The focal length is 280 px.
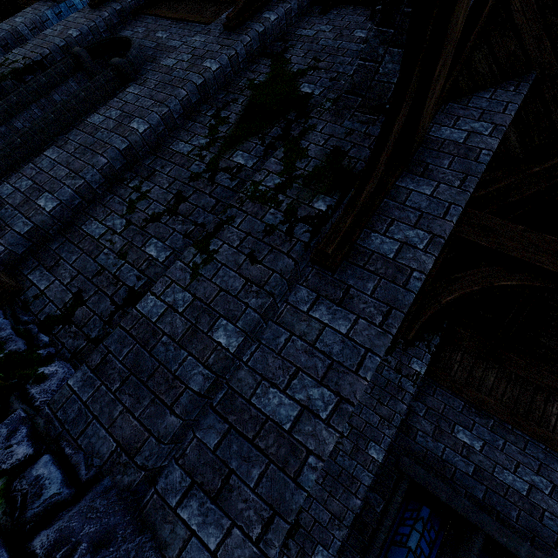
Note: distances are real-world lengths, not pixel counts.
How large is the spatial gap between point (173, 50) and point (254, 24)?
1686 mm

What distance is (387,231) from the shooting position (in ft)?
7.72

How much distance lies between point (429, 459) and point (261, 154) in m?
5.02

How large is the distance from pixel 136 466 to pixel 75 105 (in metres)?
5.26

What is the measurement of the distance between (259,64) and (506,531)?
7.54 metres

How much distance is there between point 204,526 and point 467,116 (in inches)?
160

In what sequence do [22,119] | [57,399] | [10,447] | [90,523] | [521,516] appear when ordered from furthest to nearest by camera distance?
1. [22,119]
2. [521,516]
3. [57,399]
4. [10,447]
5. [90,523]

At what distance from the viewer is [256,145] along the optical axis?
11.7 feet

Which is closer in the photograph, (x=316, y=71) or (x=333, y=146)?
(x=333, y=146)

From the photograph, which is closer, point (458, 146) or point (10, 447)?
point (10, 447)

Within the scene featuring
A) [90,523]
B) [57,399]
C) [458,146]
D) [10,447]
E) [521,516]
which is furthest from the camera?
[521,516]

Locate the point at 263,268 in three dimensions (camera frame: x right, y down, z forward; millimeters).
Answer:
(-130, -93, 2377)

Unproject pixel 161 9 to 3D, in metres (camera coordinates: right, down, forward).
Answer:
(-2.58, -5.93, 6.13)

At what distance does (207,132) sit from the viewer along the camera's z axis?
12.7 feet

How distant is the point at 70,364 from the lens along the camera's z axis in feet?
8.42

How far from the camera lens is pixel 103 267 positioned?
9.96 ft

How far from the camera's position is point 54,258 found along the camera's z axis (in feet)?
10.5

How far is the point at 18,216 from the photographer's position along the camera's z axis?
3.20 metres

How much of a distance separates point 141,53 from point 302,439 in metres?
6.61

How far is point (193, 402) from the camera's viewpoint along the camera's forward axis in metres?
1.99

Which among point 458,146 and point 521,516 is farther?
point 521,516

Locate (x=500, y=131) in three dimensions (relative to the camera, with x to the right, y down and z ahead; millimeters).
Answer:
(2120, -1412, 2666)

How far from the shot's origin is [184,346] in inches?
85.2
